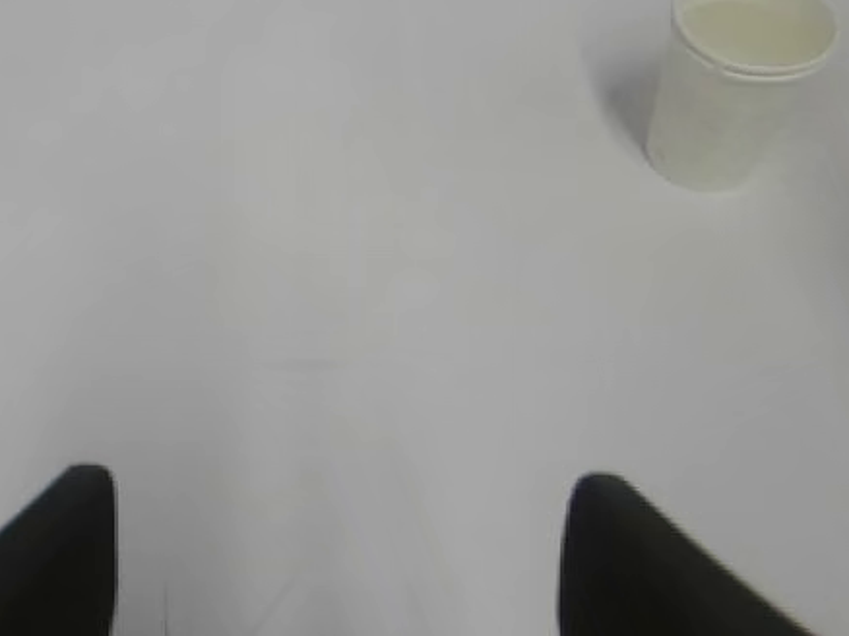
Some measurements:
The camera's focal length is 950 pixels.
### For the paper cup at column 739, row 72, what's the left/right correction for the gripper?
Around 6.6 in right.

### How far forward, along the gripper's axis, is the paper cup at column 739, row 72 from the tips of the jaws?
About 11.9 in.

